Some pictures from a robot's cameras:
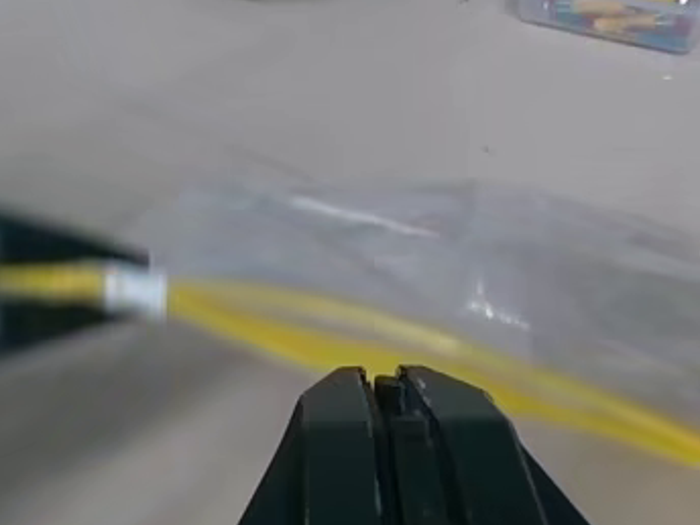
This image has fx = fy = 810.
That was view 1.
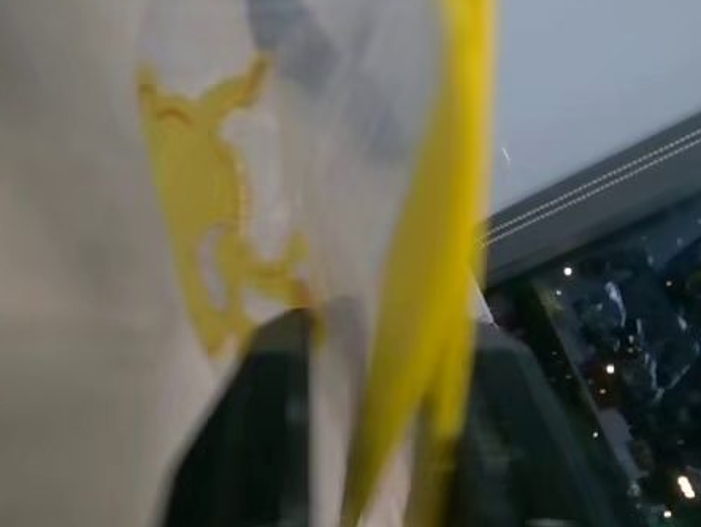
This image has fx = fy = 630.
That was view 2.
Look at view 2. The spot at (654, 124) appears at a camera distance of 0.833 m.
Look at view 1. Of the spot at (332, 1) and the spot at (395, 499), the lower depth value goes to the spot at (395, 499).
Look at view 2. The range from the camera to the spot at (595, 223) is 0.795 m.
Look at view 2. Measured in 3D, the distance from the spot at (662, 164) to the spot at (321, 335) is 0.844 m.
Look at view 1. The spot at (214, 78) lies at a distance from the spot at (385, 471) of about 0.339 m.
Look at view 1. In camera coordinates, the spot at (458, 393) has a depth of 0.081 m.
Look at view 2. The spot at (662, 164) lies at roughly 0.821 m from the camera.
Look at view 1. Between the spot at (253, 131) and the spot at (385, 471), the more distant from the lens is the spot at (253, 131).
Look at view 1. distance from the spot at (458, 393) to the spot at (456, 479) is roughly 0.014 m
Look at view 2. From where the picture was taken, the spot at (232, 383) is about 0.073 m away.
